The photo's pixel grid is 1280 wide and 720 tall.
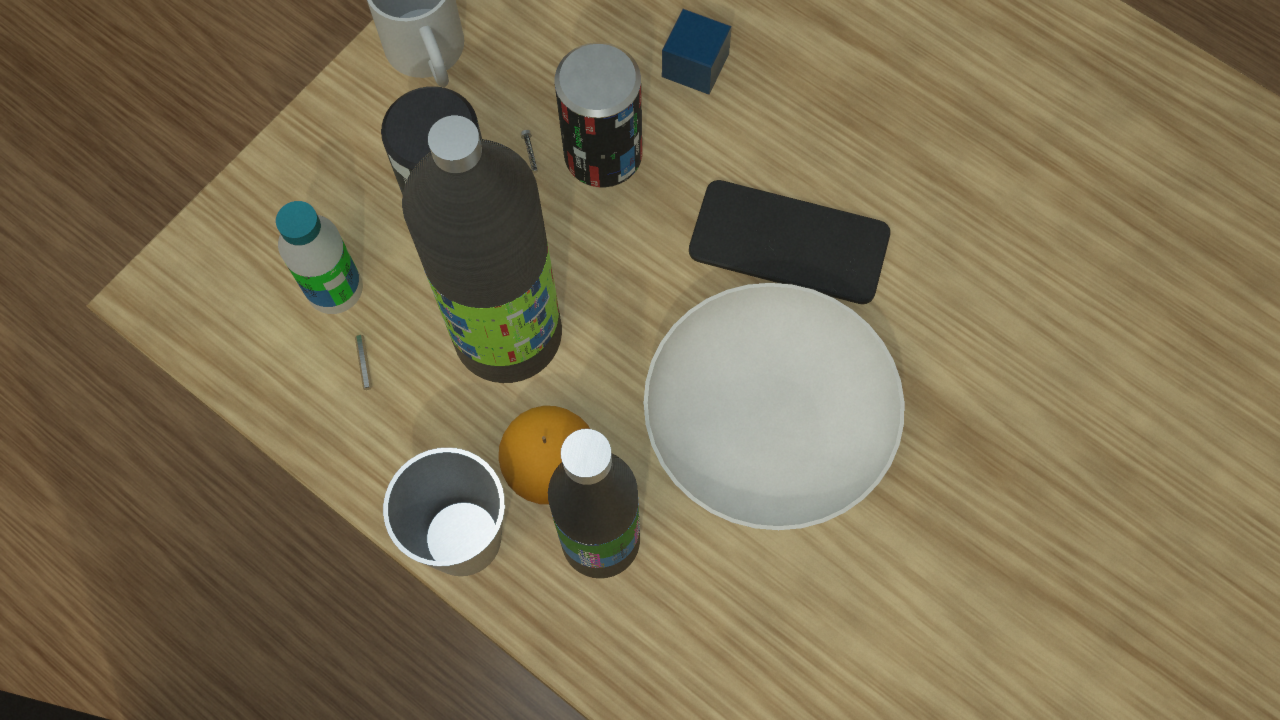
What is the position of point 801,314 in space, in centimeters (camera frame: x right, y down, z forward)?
(12.6, -3.6, 106.7)

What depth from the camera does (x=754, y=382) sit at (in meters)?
1.074

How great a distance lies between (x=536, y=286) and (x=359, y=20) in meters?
1.374

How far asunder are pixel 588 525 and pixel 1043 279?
0.456 meters

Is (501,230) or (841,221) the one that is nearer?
(501,230)

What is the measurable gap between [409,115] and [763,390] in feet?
1.134

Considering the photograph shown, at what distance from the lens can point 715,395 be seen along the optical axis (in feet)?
3.508

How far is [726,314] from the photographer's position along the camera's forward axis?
1065 mm

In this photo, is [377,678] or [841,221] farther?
[377,678]

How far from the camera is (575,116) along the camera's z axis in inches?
40.76

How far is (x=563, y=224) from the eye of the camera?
1.128 meters

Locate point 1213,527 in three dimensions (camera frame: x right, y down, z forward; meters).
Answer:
(0.434, 0.127, 1.033)

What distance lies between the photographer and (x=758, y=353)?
1.079 metres

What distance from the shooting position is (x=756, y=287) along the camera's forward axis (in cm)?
105.0

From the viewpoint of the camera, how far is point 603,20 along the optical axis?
3.924 feet

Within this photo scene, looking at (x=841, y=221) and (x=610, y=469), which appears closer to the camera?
(x=610, y=469)

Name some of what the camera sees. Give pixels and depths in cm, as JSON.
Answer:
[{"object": "cube", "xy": [696, 51], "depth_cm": 113.2}, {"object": "bolt", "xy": [527, 137], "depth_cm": 114.9}]

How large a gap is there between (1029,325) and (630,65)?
0.378 meters
